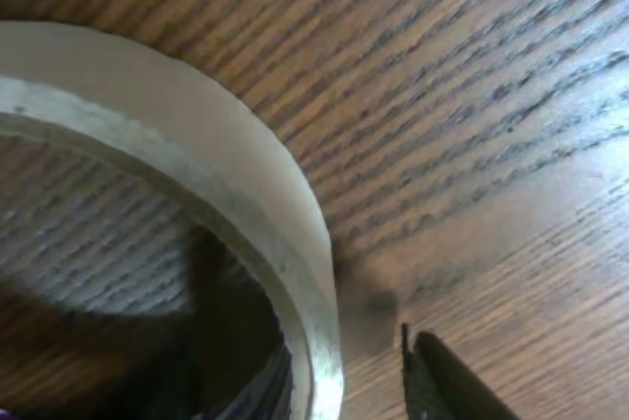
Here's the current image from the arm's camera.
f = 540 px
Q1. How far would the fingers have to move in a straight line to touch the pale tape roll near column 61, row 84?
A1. Straight-line range from the fingertips to the pale tape roll near column 61, row 84: 6.3cm.

